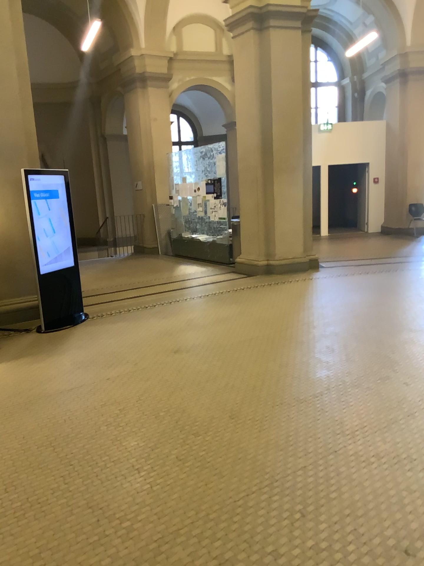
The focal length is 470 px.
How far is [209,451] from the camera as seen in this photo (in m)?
2.72

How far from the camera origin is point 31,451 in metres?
2.82

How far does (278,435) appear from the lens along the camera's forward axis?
9.33 ft

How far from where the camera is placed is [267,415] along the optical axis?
3.10m

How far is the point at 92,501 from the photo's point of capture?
232 centimetres

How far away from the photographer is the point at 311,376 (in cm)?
371

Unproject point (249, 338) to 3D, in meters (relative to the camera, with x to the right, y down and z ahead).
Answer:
(0.39, 0.62, 4.70)

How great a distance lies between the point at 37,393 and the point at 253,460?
1904 mm

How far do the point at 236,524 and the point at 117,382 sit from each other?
1885 mm

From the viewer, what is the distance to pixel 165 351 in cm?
443

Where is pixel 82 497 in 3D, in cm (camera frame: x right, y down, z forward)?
(-65, 111, 236)

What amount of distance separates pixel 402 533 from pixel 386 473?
428mm

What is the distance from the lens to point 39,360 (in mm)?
4363

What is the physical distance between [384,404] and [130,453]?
67.6 inches

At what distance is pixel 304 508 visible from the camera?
2.19 m

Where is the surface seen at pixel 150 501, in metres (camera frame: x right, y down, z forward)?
(-0.30, 1.11, 2.30)
